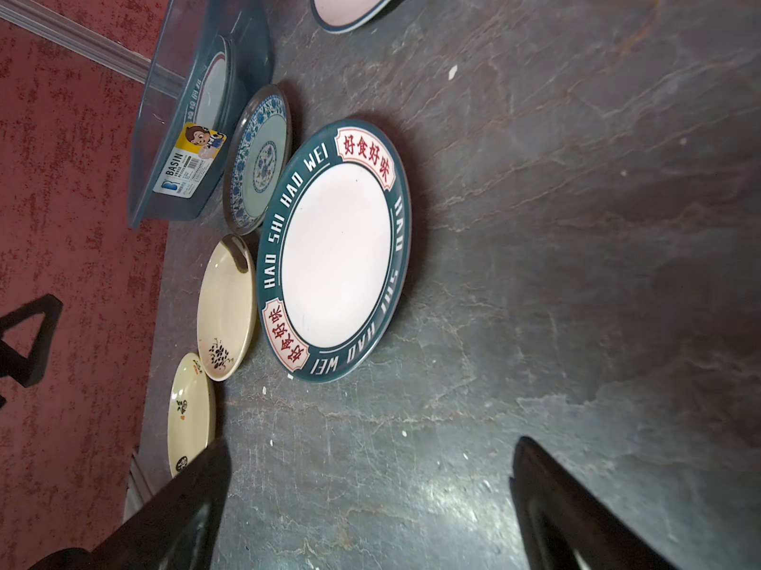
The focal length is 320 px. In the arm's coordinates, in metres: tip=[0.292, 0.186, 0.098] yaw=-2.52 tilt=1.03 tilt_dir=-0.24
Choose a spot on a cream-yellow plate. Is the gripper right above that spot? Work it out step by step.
Cream-yellow plate: pixel (192, 414)
Going straight down, the gripper lands at: (494, 422)
Error right in the image ~ -0.411 m
Error up in the image ~ -0.036 m (measured parallel to the ground, though from here the point appears above the landing spot)
Image right, in the arm's axes = (cos(yaw), sin(yaw)) = (cos(-2.52), sin(-2.52)) = (-0.813, -0.582)
Image up, in the arm's axes = (-sin(yaw), cos(yaw)) = (0.582, -0.813)
Move = error right * image right + error up * image up = -0.411 * (-0.813, -0.582) + (-0.036) * (0.582, -0.813) = (0.313, 0.268) m
Goal = tip + move = (0.292, 0.186) + (0.313, 0.268) = (0.605, 0.454) m
Length of the move = sqrt(0.313**2 + 0.268**2) = 0.412 m
Lined up (within 0.02 m)? 0.412 >= 0.02, so no
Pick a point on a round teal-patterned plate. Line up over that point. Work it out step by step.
Round teal-patterned plate: pixel (335, 234)
Going straight down, the gripper lands at: (494, 422)
Error right in the image ~ -0.110 m
Error up in the image ~ 0.116 m
Image right, in the arm's axes = (cos(yaw), sin(yaw)) = (cos(-2.52), sin(-2.52)) = (-0.813, -0.582)
Image up, in the arm's axes = (-sin(yaw), cos(yaw)) = (0.582, -0.813)
Move = error right * image right + error up * image up = -0.110 * (-0.813, -0.582) + 0.116 * (0.582, -0.813) = (0.157, -0.030) m
Goal = tip + move = (0.292, 0.186) + (0.157, -0.030) = (0.449, 0.156) m
Length of the move = sqrt(0.157**2 + (-0.030)**2) = 0.160 m
Lined up to begin with (within 0.02 m)? 0.160 >= 0.02, so no
